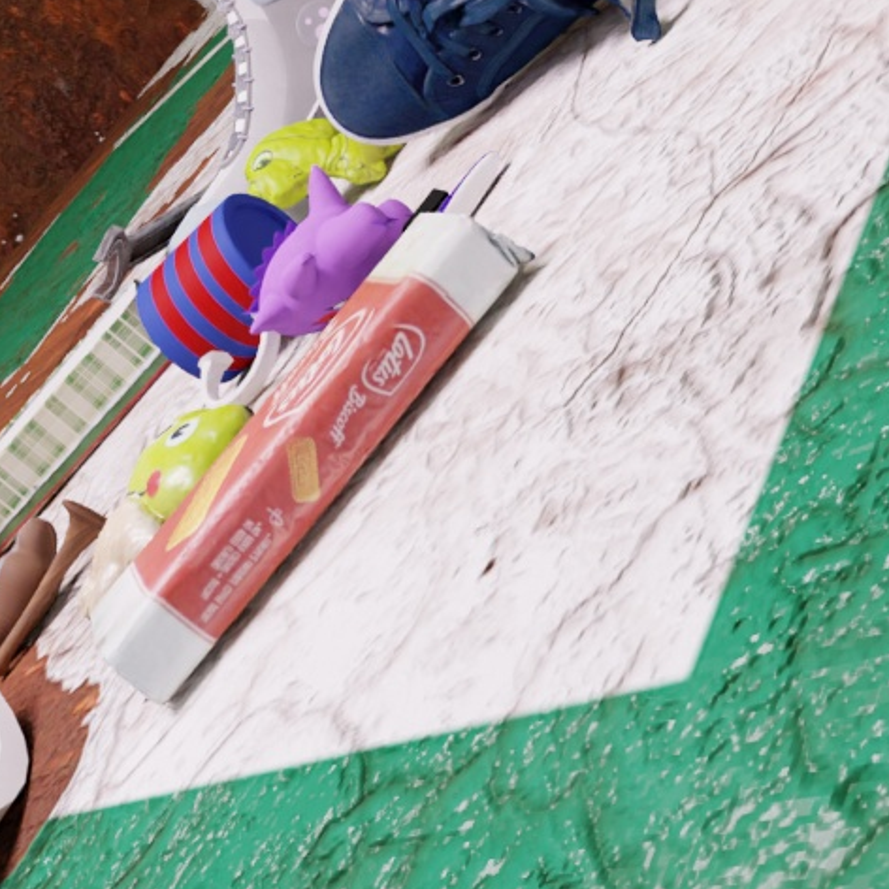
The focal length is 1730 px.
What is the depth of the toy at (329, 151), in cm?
103.9
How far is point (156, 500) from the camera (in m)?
0.765
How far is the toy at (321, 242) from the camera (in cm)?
85.2
